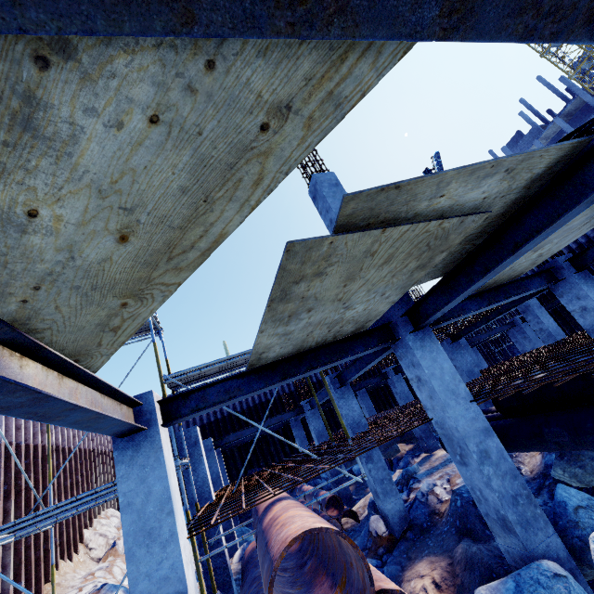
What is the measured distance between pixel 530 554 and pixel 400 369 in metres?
11.3

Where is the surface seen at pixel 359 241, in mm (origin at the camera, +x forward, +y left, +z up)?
(2639, -557, 491)

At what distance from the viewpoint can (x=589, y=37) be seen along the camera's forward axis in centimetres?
114

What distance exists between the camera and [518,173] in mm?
2777

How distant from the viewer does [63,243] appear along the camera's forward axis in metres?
1.51

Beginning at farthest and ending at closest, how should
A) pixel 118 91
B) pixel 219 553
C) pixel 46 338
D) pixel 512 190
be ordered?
1. pixel 219 553
2. pixel 512 190
3. pixel 46 338
4. pixel 118 91

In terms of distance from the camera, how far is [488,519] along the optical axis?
482 cm

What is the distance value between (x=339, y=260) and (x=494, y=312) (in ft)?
29.9

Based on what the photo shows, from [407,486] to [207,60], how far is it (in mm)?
13593

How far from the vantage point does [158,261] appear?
6.17 ft

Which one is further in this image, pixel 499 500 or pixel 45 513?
pixel 45 513

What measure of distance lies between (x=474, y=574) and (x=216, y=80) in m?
8.35

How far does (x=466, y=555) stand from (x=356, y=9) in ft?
27.9

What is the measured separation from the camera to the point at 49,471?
8.74 m

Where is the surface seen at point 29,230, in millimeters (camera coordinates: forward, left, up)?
(1377, 1241, 308)

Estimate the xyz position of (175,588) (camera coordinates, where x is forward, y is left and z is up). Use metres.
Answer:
(3.50, 1.43, -3.44)

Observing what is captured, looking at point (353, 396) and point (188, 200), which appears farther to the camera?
point (353, 396)

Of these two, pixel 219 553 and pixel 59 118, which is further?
pixel 219 553

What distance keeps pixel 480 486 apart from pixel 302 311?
14.0 feet

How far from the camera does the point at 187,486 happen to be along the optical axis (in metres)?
8.06

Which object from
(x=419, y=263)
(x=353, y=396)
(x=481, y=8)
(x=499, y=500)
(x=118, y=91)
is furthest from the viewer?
(x=353, y=396)

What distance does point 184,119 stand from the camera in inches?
47.7

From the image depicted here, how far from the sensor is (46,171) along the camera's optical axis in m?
1.19
